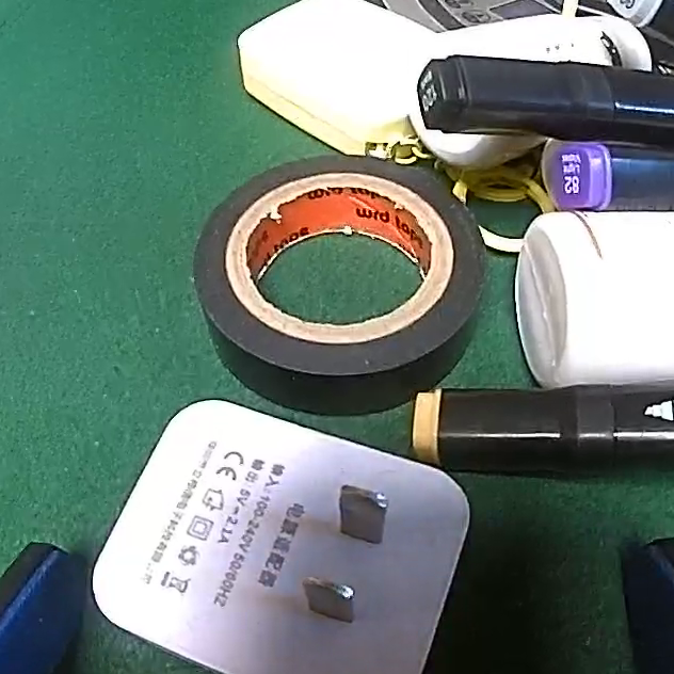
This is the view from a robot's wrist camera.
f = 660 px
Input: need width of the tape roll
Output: roughly 59mm
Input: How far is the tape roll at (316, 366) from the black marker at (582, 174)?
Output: roughly 64mm
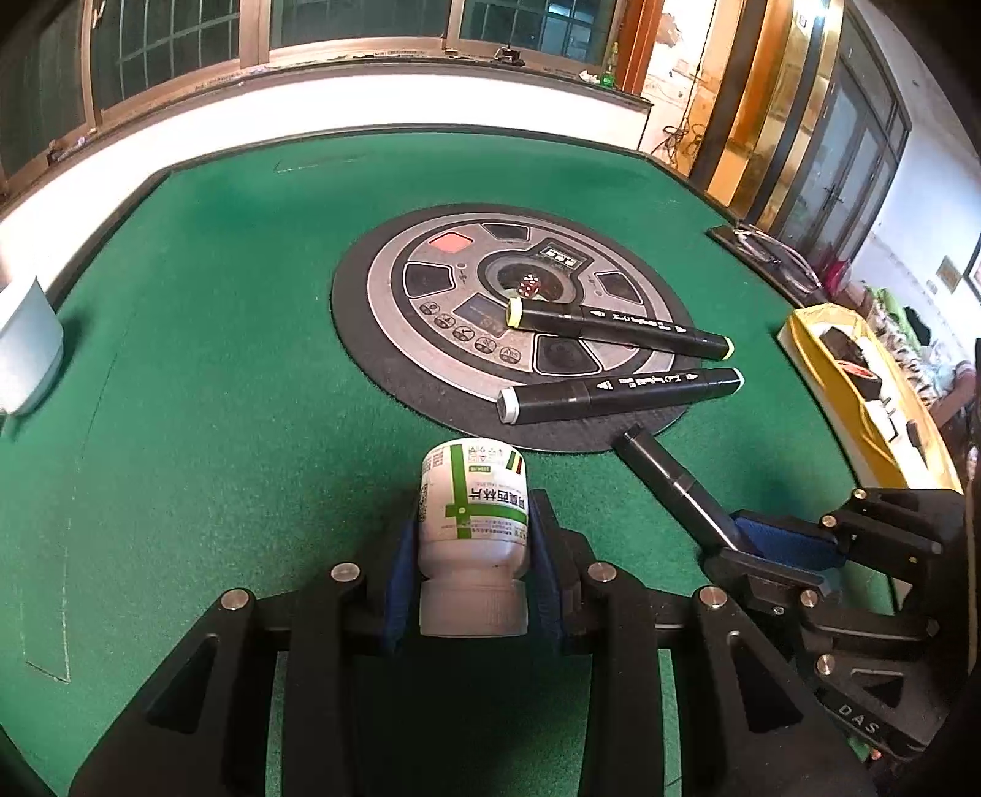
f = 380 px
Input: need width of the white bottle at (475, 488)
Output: roughly 29mm
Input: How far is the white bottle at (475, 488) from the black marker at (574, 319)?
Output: roughly 113mm
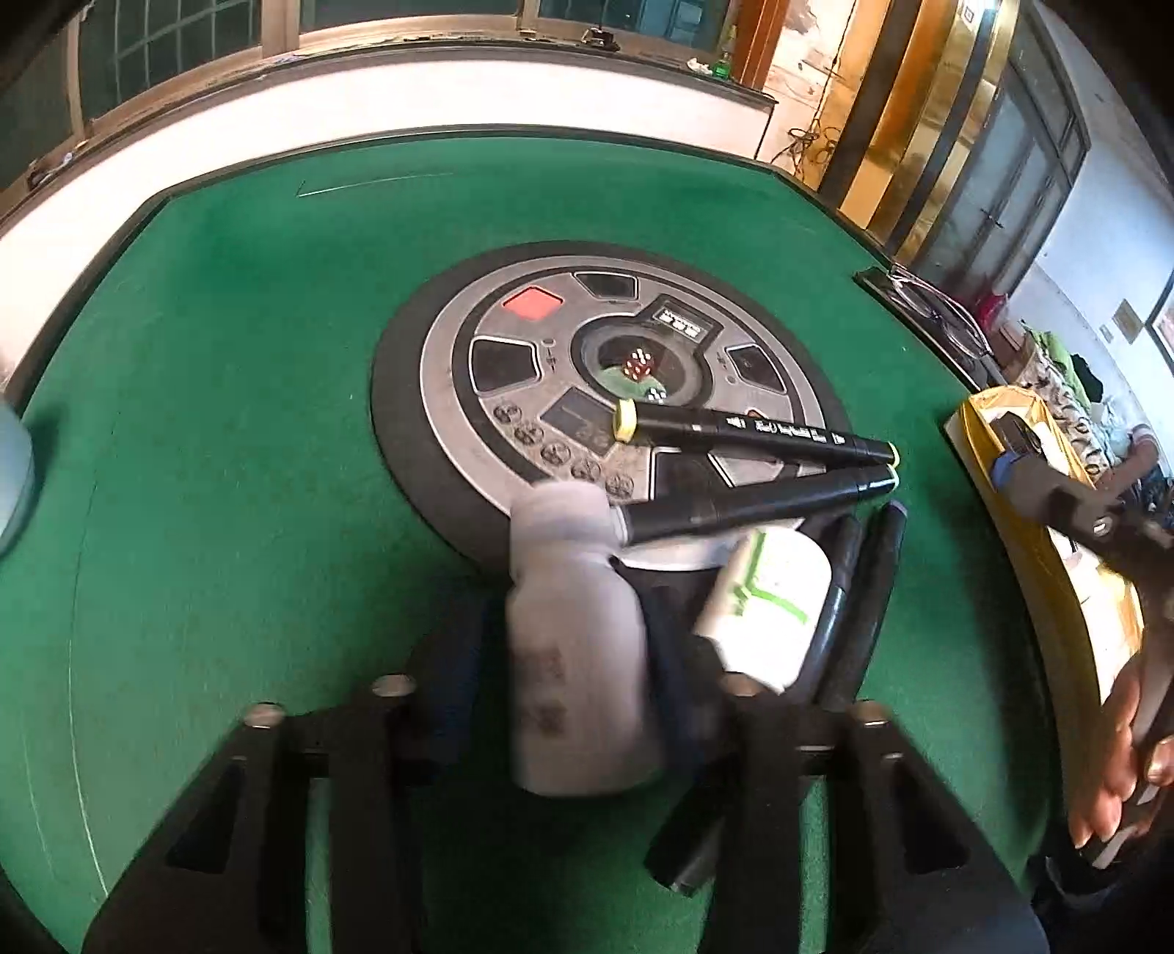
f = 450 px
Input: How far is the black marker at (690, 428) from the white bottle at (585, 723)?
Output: roughly 109mm
